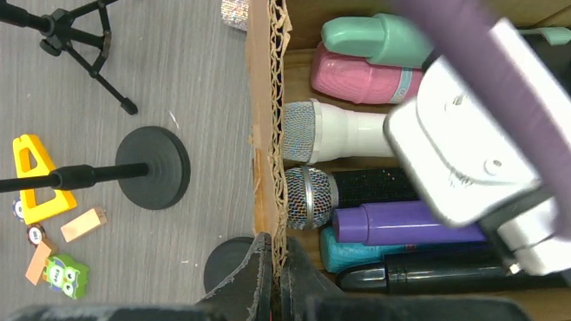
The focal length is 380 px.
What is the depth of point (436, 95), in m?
0.107
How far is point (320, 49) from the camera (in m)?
0.268
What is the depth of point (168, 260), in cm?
50.9
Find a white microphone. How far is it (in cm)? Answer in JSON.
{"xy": [331, 134], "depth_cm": 26.6}
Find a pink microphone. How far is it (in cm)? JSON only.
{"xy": [364, 83], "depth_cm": 26.3}
